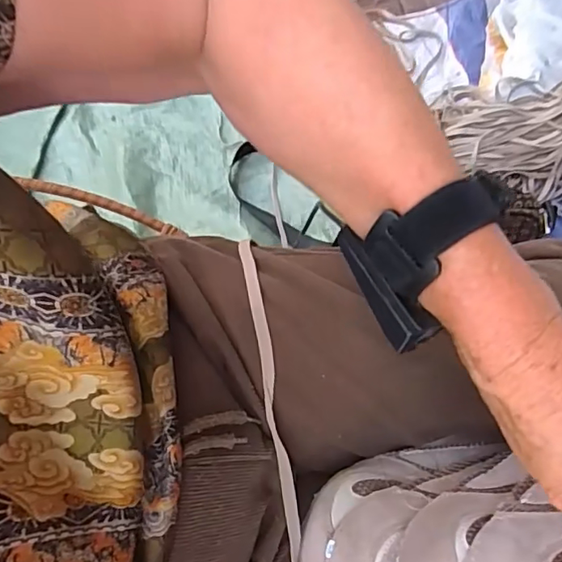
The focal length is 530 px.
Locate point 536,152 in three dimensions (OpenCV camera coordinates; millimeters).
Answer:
(364, -180, 745)

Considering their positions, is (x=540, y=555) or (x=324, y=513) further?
(x=324, y=513)

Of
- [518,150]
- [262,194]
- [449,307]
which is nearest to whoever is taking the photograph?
[449,307]

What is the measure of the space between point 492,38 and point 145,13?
78.3cm

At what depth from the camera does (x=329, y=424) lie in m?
0.338

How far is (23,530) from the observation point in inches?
8.02

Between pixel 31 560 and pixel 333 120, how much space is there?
207mm

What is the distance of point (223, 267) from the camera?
1.251 feet

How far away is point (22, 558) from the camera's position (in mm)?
201

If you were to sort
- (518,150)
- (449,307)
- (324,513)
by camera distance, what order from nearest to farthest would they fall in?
1. (449,307)
2. (324,513)
3. (518,150)

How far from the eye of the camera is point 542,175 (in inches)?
29.86

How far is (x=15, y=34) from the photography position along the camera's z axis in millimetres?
196

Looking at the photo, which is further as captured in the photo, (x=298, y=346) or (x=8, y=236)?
(x=298, y=346)

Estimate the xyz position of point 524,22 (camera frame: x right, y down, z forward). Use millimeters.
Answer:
(346, -361, 764)

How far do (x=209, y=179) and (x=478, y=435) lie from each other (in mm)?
638

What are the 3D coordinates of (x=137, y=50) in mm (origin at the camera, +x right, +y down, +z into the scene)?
(-54, -88, 228)

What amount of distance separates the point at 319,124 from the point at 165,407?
162mm

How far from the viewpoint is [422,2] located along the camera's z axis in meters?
0.916

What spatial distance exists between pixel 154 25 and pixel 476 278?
0.509 feet

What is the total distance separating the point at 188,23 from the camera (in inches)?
8.78

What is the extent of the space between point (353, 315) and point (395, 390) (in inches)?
2.14

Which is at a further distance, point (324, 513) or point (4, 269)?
point (324, 513)

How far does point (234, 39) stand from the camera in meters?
0.227
